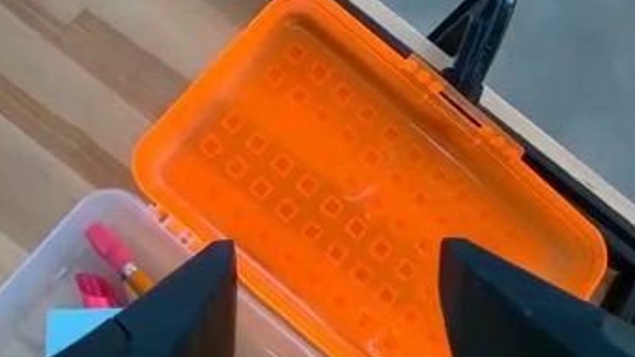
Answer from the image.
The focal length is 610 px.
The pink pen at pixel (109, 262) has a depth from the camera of 11.4 in.
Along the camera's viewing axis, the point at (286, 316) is 12.0 in out.
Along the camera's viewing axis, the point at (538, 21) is 54.8 in out.
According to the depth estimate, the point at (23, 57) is 11.9 in from the camera.
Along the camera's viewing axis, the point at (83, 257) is 11.4 in out.
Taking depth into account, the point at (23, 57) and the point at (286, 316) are 7.4 in apart.
